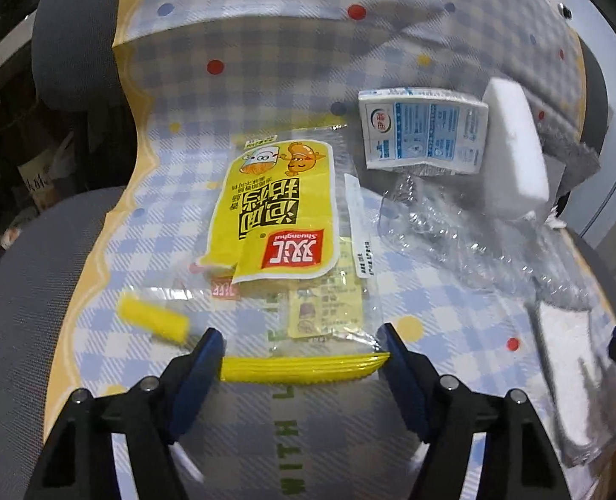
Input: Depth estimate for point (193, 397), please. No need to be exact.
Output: roughly 73 mm
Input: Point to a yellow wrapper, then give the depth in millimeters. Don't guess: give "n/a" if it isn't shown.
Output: (299, 368), 105 mm
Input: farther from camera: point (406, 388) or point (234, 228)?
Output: point (234, 228)
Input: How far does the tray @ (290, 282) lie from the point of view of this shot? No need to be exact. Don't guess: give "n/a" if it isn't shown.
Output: n/a
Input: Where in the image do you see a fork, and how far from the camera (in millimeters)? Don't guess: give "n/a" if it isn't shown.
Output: n/a
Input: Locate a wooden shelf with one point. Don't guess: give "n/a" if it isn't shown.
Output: n/a
